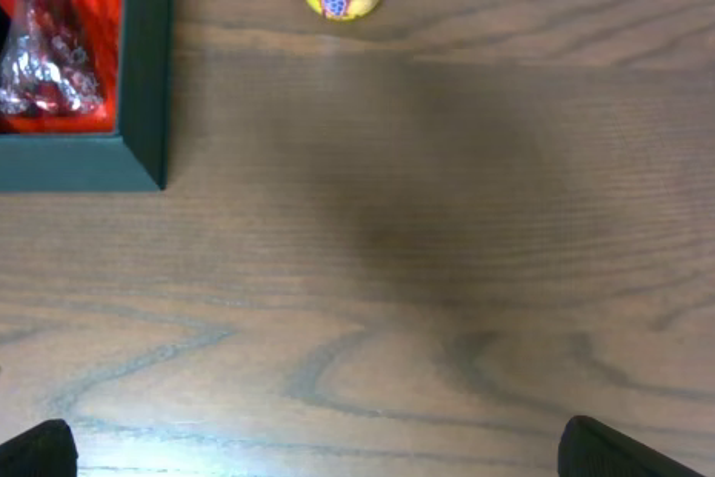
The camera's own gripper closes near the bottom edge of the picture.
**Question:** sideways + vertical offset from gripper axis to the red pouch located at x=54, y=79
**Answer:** 14.3 cm left / 5.6 cm up

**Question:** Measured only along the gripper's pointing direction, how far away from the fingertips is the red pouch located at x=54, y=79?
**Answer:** ~22.1 cm

